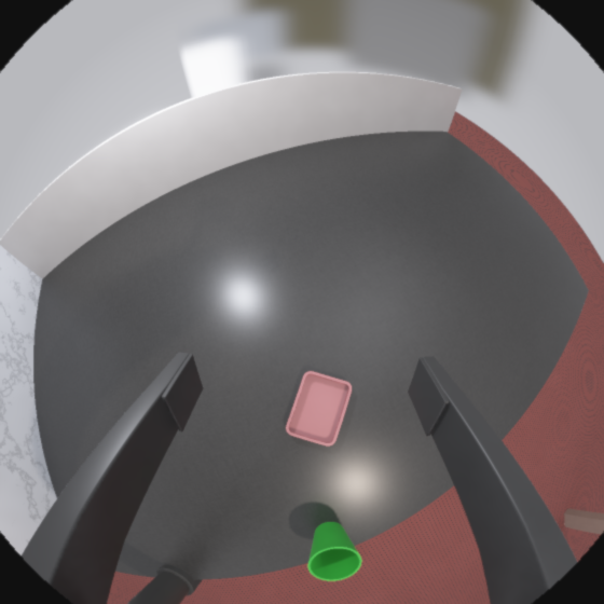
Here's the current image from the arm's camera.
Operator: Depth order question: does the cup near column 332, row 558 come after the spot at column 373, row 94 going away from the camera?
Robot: no
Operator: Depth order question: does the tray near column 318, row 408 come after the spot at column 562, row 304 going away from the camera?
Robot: no
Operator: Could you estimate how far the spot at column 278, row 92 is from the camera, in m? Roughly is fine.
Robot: approximately 0.49 m
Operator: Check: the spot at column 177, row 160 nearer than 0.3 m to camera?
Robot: no
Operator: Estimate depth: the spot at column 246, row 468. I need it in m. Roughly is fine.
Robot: approximately 0.32 m
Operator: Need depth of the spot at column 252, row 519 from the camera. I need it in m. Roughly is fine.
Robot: approximately 0.28 m
